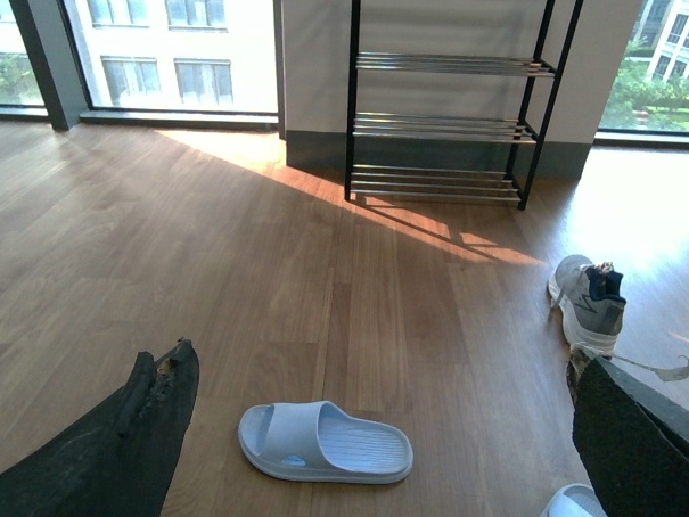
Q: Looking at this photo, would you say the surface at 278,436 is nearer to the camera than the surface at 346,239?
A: yes
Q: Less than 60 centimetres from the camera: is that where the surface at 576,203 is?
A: no
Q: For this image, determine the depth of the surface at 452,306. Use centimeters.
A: 89.3 centimetres
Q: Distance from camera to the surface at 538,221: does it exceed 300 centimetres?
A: no
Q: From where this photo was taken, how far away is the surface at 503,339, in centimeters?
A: 82.0 centimetres
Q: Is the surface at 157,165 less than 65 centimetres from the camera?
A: no
